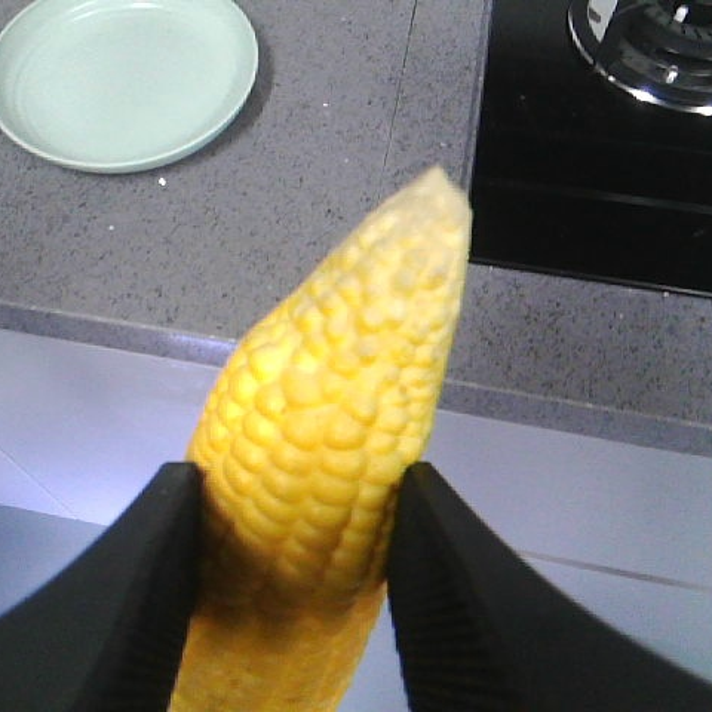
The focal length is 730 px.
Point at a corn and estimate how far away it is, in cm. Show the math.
Location: (318, 416)
Edges: (204, 411), (404, 467)
Apparent span = √((404 - 204)² + (467 - 411)²) = 208 px
True span ≈ 3.2 cm
Depth = focal length · true span / apparent span = 730 · 3.2 / 208 = 11.2 cm
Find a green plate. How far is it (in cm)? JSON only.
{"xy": [100, 85], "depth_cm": 55.5}
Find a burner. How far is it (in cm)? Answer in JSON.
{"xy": [687, 55], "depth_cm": 53.2}
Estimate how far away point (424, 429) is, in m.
0.11
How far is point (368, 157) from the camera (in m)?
0.52
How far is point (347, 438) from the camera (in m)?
0.10
